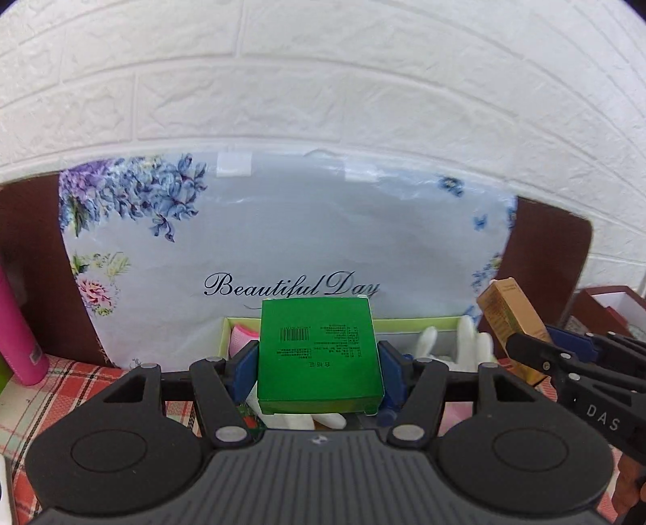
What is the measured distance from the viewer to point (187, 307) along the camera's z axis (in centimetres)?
28.8

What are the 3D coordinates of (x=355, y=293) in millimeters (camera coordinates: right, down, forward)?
(37, 21, 305)

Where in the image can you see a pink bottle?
(20,335)

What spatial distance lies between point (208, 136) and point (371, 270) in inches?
7.94

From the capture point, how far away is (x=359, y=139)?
0.255 meters

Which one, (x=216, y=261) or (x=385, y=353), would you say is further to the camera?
(x=216, y=261)

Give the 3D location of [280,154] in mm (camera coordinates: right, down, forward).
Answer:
(-33, -101, 242)

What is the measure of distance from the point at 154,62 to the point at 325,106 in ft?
0.547

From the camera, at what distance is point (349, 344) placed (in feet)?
0.457

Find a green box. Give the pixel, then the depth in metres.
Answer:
(319, 355), 0.135 metres

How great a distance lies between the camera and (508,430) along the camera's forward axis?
0.175 feet

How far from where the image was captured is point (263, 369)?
0.131 meters

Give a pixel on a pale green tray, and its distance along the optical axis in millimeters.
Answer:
[242,323], 304 millimeters

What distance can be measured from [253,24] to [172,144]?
0.132 metres

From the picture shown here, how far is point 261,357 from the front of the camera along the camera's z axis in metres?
0.135

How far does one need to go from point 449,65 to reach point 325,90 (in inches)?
5.13

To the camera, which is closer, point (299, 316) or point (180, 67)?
point (299, 316)

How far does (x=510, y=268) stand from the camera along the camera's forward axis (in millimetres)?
321

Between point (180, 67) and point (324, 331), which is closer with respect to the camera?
point (324, 331)

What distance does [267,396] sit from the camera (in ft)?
0.402

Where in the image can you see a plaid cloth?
[81,384]
